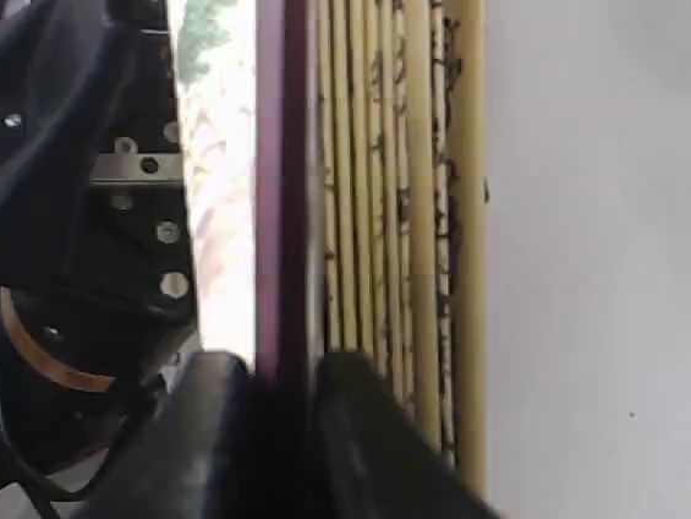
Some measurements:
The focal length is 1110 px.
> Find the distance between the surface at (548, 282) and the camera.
43.4 cm.
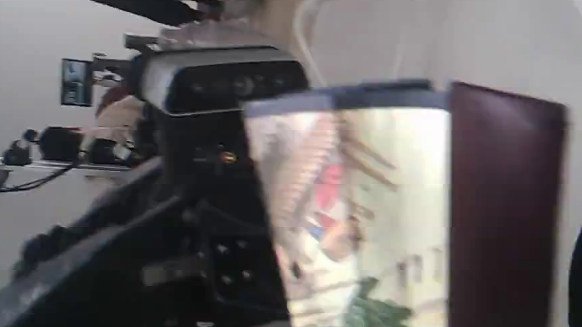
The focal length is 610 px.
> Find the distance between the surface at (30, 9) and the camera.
325.0 cm.
